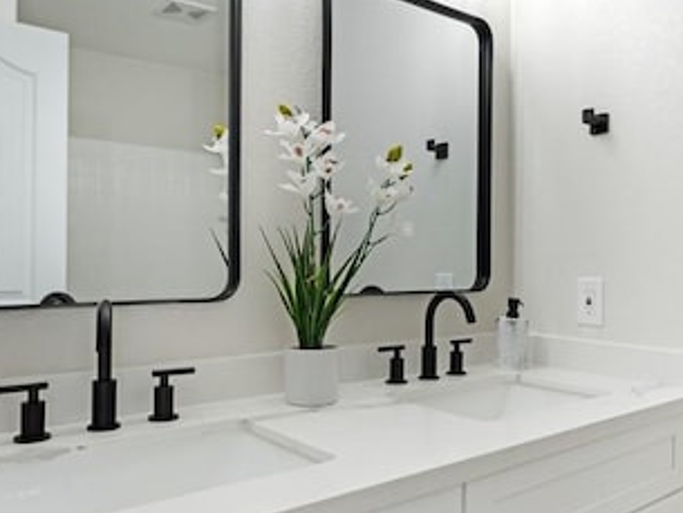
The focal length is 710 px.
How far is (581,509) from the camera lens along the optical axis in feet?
3.84

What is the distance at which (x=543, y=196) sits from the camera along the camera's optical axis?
178 centimetres

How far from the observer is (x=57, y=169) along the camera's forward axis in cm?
122

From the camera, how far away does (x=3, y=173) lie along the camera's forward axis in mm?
1174

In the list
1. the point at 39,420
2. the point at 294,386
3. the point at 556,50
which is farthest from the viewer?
the point at 556,50

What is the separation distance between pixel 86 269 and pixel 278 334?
1.30 feet

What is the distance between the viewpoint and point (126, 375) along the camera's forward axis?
125 cm

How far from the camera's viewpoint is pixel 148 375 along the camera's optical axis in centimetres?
126

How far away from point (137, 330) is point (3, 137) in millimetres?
380

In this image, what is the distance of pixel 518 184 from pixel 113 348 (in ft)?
3.62

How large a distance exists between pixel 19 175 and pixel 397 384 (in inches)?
32.3

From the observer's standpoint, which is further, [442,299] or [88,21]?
[442,299]

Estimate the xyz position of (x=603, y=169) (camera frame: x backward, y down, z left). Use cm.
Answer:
(-164, -21, -62)

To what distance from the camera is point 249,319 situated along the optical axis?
141 cm

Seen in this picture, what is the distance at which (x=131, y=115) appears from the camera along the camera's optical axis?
4.25 ft

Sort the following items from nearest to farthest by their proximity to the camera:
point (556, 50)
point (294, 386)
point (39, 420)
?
point (39, 420) < point (294, 386) < point (556, 50)

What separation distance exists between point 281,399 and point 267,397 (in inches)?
1.2

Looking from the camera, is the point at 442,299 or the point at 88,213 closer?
the point at 88,213

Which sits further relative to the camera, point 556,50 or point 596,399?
point 556,50

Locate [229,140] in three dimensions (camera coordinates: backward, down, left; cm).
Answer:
(-138, -22, 21)

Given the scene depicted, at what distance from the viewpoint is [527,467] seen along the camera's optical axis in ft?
3.54

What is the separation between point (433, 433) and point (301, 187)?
522 millimetres

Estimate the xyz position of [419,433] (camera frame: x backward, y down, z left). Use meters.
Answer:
(-1.14, 0.29, -0.13)
